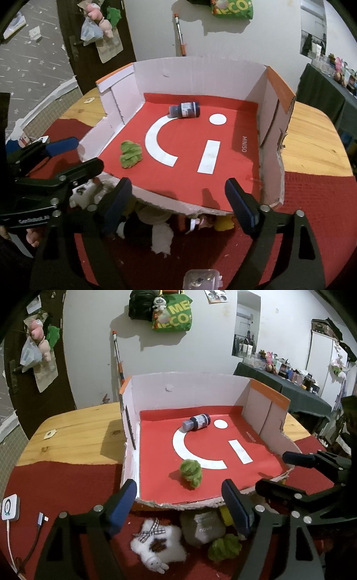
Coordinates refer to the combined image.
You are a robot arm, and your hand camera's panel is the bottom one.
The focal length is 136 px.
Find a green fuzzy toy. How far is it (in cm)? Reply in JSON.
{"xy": [191, 473], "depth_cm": 16.0}
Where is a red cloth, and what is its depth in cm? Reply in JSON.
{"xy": [67, 486], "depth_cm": 15.8}
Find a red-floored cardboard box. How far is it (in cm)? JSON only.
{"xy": [265, 401], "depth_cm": 22.5}
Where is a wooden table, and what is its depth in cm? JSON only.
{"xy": [74, 433], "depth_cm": 26.2}
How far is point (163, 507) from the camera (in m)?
0.115
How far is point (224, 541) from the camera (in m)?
0.106
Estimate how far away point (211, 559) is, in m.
0.106
